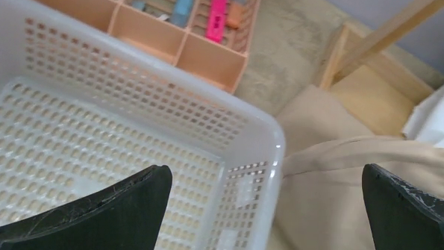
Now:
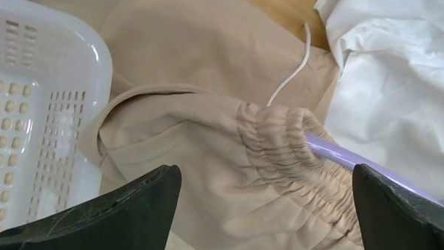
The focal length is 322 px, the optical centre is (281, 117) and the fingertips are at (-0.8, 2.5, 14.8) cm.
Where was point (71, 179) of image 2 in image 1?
[253, 216]
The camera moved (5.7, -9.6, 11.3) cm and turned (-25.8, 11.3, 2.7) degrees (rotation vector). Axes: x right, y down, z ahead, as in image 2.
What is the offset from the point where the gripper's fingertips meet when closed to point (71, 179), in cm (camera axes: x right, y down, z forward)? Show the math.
Same point in image 1: (253, 216)
Lens distortion: small
Without the rotation = (253, 216) rotated by (25.8, -11.3, -2.7) degrees = (189, 71)
Shift in x = 189 - 71 = 118 px
Pixels from centre = 189 - 281 = -92 px
Depth = (focal length * move right - pixels from centre * move ahead) / shift = (322 * 5.7 - (-92) * 11.3) / 118 = (1835.4 - (-1039.6)) / 118 = 2875 / 118 = 24.4 cm
Right of the camera: about -16.2 cm
Down from the camera: about 4.8 cm
Offset = (right, down, depth) - fingertips = (-16.2, 4.8, 24.4) - (-0.8, 2.5, 14.8) = (-15.4, 2.3, 9.6) cm
Between the fingers? no
